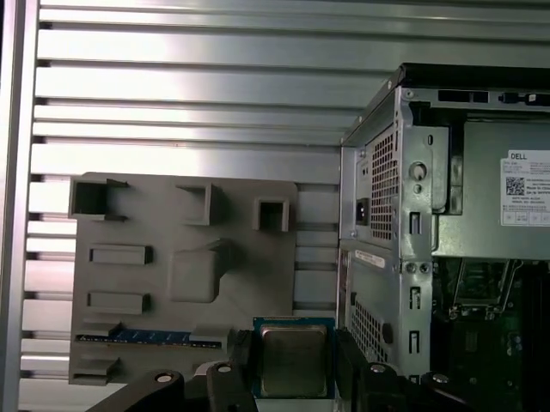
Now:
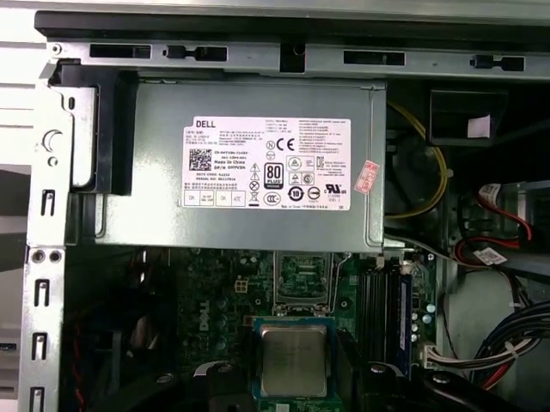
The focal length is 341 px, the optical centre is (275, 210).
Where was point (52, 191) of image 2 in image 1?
[418, 213]
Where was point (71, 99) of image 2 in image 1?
[430, 136]
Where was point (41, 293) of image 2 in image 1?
[414, 298]
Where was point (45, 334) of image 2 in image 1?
[417, 332]
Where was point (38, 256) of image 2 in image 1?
[410, 267]
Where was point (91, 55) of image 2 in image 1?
[439, 99]
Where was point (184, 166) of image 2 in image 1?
[502, 192]
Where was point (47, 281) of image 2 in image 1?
[418, 288]
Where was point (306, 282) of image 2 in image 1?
[476, 286]
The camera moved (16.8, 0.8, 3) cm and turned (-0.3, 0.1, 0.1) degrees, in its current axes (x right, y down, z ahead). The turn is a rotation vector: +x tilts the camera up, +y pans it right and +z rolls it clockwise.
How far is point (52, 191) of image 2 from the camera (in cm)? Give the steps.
In image 1: (418, 213)
Lens distortion: small
Corrected for the turn = (418, 213) rotated by (0.3, -0.1, -0.1) degrees = (417, 211)
Parallax in x = 417 - 52 = 365 px
Pixels from centre = 417 - 275 = 142 px
Depth = (focal length * move right - pixels from centre * move ahead) / parallax = (341 * 16.8 - 142 * 3) / 365 = (5728.8 - 426) / 365 = 5302.8 / 365 = 14.5 cm
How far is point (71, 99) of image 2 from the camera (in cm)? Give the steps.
In image 1: (430, 136)
Lens distortion: small
Corrected for the turn = (430, 136) rotated by (0.3, -0.1, -0.1) degrees = (429, 134)
Parallax in x = 429 - 71 = 358 px
Pixels from centre = 429 - 275 = 154 px
Depth = (focal length * move right - pixels from centre * move ahead) / parallax = (341 * 16.8 - 154 * 3) / 358 = (5728.8 - 462) / 358 = 5266.8 / 358 = 14.7 cm
